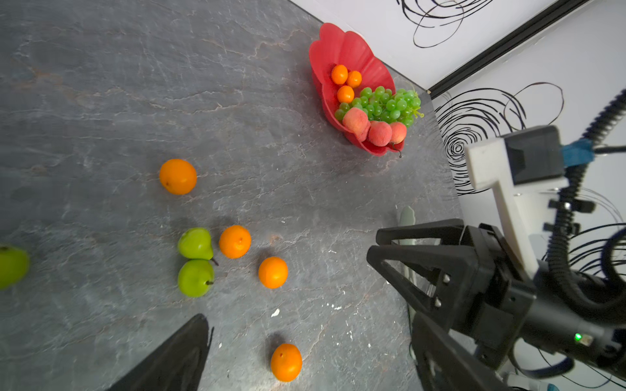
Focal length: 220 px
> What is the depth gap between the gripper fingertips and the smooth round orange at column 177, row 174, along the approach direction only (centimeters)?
Depth-wise, along the approach, the smooth round orange at column 177, row 174 lies in front of the fingers by 14.0 centimeters.
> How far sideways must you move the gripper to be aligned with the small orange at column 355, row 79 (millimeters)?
Measured left/right from the fingertips, the small orange at column 355, row 79 sits 95 millimeters to the right.
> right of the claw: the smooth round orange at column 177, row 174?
No.
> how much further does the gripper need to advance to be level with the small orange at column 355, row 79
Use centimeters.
Looking down the gripper's axis, the fingertips are behind the small orange at column 355, row 79 by 43.0 centimeters.
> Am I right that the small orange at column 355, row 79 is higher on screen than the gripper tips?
Yes.
